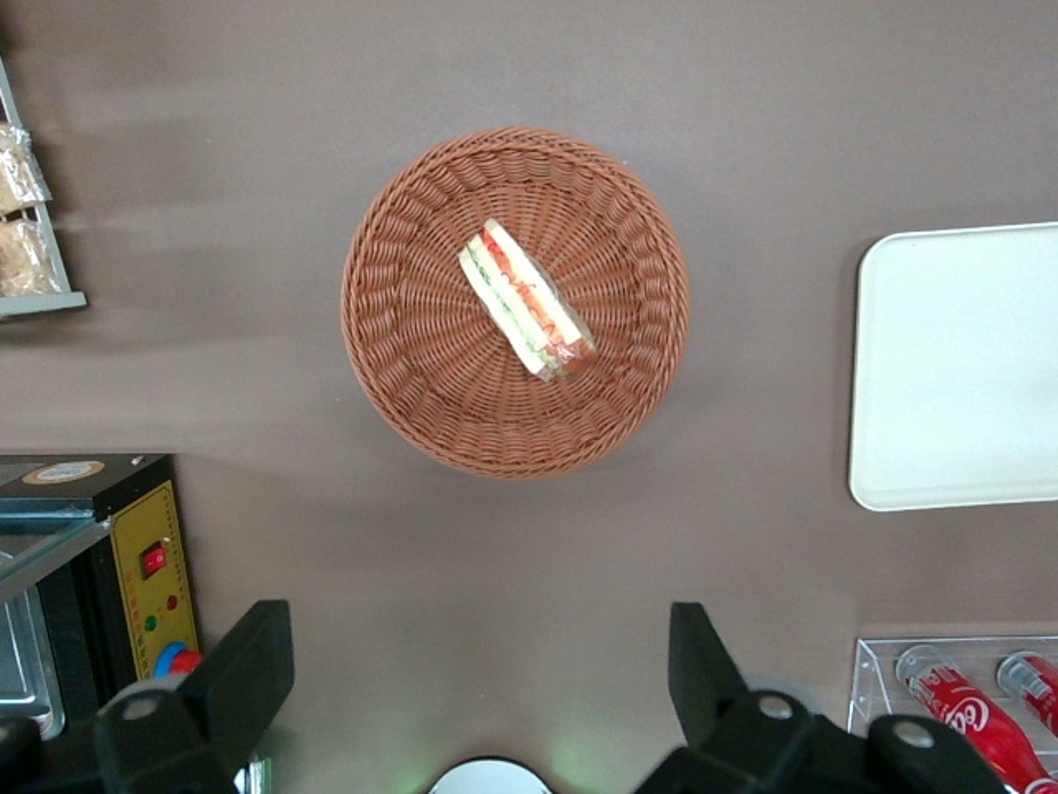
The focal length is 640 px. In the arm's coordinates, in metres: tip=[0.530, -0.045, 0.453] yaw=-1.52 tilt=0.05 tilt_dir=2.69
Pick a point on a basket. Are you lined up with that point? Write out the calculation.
Basket: at (438, 371)
Going straight down, the gripper lands at: (529, 360)
Offset right in the image ≈ -0.084 m
Offset up in the image ≈ -0.008 m
Image right, in the arm's axes = (cos(yaw), sin(yaw)) = (cos(-1.52), sin(-1.52)) = (0.051, -0.999)
Image up, in the arm's axes = (-sin(yaw), cos(yaw)) = (0.999, 0.051)
Move = offset right · image right + offset up · image up = -0.084 · (0.051, -0.999) + (-0.008) · (0.999, 0.051) = (-0.012, 0.084) m
New position = tip + move = (0.530, -0.045) + (-0.012, 0.084) = (0.518, 0.039) m
Distance to move = √((-0.012)² + 0.084²) = 0.085 m
Lined up (within 0.02 m)? 0.085 ≥ 0.02, so no
